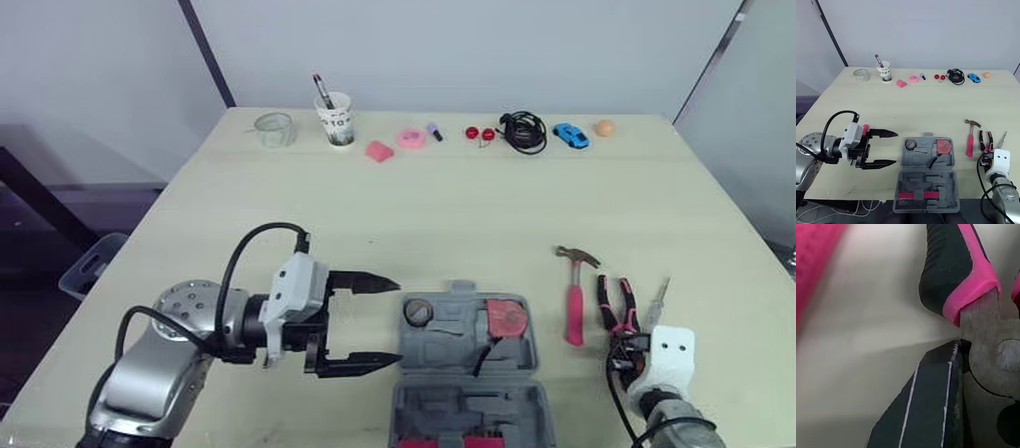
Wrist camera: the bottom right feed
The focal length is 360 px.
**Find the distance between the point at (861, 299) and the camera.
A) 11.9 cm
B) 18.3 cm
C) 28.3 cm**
A

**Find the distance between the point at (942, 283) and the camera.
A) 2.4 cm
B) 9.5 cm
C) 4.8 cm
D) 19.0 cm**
B

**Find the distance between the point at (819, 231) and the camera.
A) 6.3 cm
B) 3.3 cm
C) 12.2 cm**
C

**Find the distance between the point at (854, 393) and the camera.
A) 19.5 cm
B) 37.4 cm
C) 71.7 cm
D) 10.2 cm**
D

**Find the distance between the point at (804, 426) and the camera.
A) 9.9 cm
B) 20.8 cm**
A

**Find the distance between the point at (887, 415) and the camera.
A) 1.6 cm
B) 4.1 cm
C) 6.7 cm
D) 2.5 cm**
C

